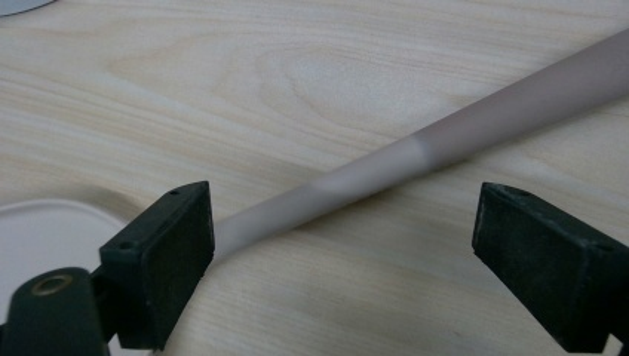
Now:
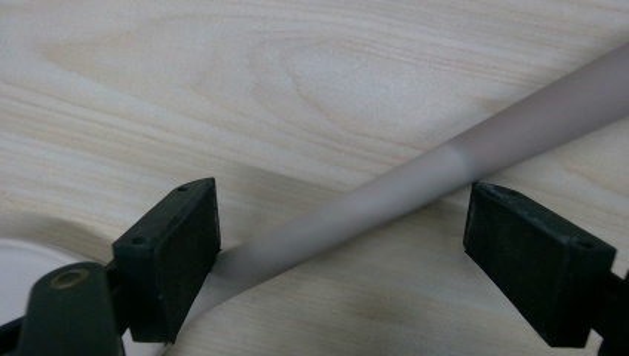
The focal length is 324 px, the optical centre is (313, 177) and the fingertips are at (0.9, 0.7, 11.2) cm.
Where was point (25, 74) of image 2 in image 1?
[92, 82]
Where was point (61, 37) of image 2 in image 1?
[118, 54]
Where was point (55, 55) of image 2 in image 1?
[113, 67]
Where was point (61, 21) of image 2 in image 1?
[119, 41]
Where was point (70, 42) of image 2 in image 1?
[124, 57]
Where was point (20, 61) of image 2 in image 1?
[89, 72]
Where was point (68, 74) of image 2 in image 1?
[122, 81]
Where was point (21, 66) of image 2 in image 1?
[89, 75]
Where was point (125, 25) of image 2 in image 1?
[163, 43]
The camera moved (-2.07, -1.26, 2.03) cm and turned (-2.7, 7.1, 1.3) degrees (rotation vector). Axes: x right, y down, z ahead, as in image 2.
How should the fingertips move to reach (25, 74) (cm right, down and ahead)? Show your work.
In image 1: (92, 82)
Lens distortion: small, but the point shifts too little to triangulate reliably
Depth by eye ~ 11.8 cm
Right of the camera = (x - centre x) * depth / focal length = (25 - 313) * 11.8 / 324 = -10.5 cm
Down from the camera = (y - centre y) * depth / focal length = (74 - 177) * 11.8 / 324 = -3.8 cm
Offset = (right, down, depth) - fingertips = (-10.5, -3.8, 11.8) - (0.9, 0.7, 11.2) = (-11.4, -4.5, 0.6) cm
Between the fingers? no
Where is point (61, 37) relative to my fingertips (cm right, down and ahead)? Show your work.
In image 1: (118, 54)
Lens distortion: small
Without the rotation = (118, 54) rotated by (2.7, -7.1, -1.3) degrees = (50, 29)
Disparity in x = 50 - 61 = -11 px
Pixels from centre = 50 - 313 = -263 px
Depth = (focal length * move right - pixels from centre * move ahead) / disparity = (324 * (-2.07) - (-263) * 2.03) / (-11) = (-670.68 - (-533.89)) / (-11) = -136.79 / (-11) = 12.4 cm
Right of the camera ~ -9.8 cm
Down from the camera ~ -5.5 cm
Offset = (right, down, depth) - fingertips = (-9.8, -5.5, 12.4) - (0.9, 0.7, 11.2) = (-10.7, -6.2, 1.2) cm
Between the fingers? no
